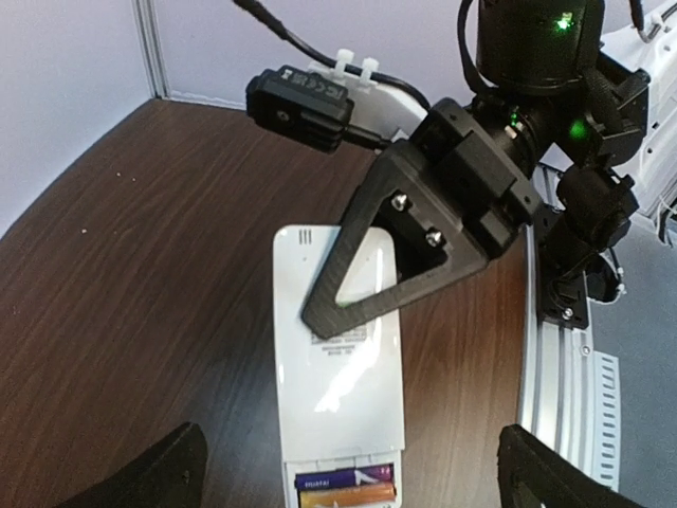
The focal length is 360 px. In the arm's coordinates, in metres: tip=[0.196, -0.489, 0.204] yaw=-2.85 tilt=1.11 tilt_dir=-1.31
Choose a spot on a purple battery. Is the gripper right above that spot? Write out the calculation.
Purple battery: pixel (344, 478)
Going straight down, the gripper lands at: (341, 469)
Gap right in the picture ≈ 0.002 m
Gap up in the picture ≈ -0.005 m
Picture right, in the arm's axes = (cos(yaw), sin(yaw)) = (cos(-2.85), sin(-2.85)) = (-0.958, -0.287)
Picture up, in the arm's axes = (-sin(yaw), cos(yaw)) = (0.287, -0.958)
Move = gap right * picture right + gap up * picture up = 0.002 * (-0.958, -0.287) + (-0.005) * (0.287, -0.958) = (-0.003, 0.004) m
Goal = tip + move = (0.196, -0.489) + (-0.003, 0.004) = (0.193, -0.485) m
Length of the move = sqrt((-0.003)^2 + 0.004^2) = 0.005 m
Lined up (within 0.02 m)? 0.005 < 0.02, so yes
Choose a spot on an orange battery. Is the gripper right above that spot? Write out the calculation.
Orange battery: pixel (353, 496)
Going straight down, the gripper lands at: (341, 469)
Gap right in the picture ≈ 0.007 m
Gap up in the picture ≈ -0.012 m
Picture right, in the arm's axes = (cos(yaw), sin(yaw)) = (cos(-2.85), sin(-2.85)) = (-0.958, -0.287)
Picture up, in the arm's axes = (-sin(yaw), cos(yaw)) = (0.287, -0.958)
Move = gap right * picture right + gap up * picture up = 0.007 * (-0.958, -0.287) + (-0.012) * (0.287, -0.958) = (-0.010, 0.009) m
Goal = tip + move = (0.196, -0.489) + (-0.010, 0.009) = (0.186, -0.480) m
Length of the move = sqrt((-0.010)^2 + 0.009^2) = 0.013 m
Lined up (within 0.02 m)? 0.013 < 0.02, so yes
